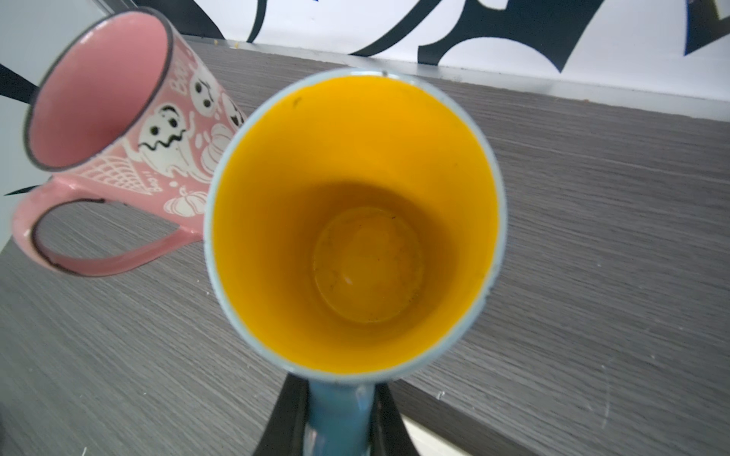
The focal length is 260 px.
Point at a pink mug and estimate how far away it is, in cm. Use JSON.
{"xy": [135, 124], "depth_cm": 10.5}
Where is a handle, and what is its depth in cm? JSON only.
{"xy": [57, 192], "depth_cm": 11.9}
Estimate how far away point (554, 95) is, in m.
0.205
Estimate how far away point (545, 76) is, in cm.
21.5
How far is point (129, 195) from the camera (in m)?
0.129
